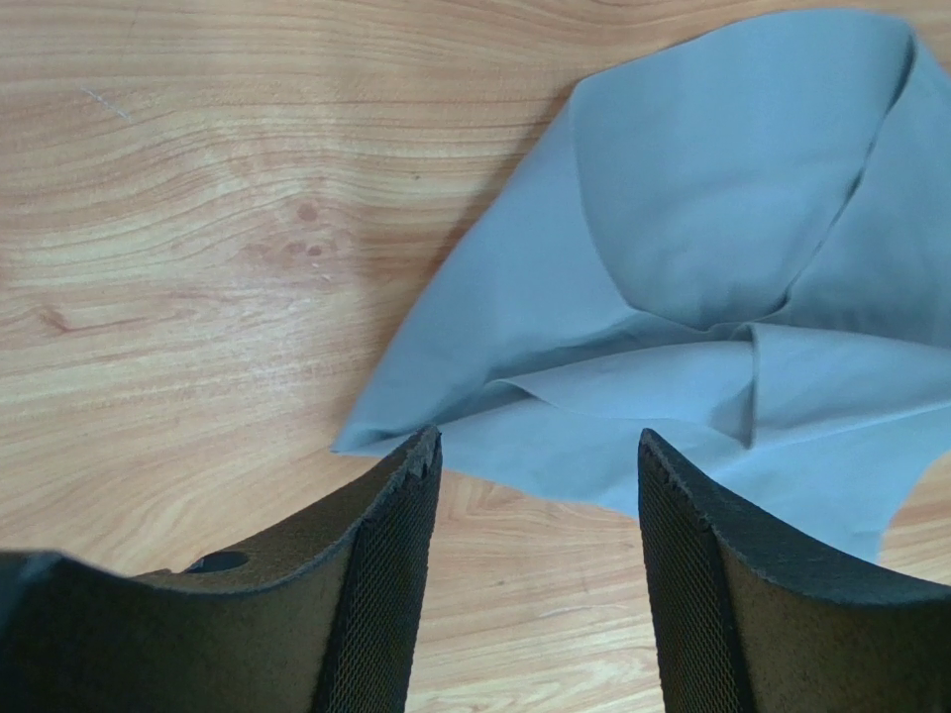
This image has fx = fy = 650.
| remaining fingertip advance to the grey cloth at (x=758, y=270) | 9.3 centimetres |
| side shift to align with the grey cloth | 7.8 centimetres right |
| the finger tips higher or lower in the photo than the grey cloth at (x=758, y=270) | lower |
